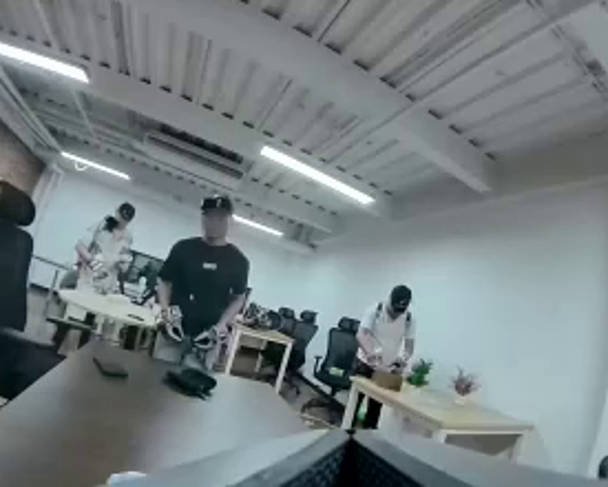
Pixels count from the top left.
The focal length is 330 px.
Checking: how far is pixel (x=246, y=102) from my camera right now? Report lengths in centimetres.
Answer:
about 341.3 cm
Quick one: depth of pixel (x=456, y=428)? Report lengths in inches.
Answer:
about 61.5 in
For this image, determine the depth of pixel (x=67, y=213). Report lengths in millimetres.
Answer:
about 5127 mm
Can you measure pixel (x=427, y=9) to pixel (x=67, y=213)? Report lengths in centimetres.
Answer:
about 586.4 cm
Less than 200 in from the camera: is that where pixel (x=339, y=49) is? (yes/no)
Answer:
yes
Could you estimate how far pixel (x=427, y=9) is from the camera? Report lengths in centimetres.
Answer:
about 175.8 cm
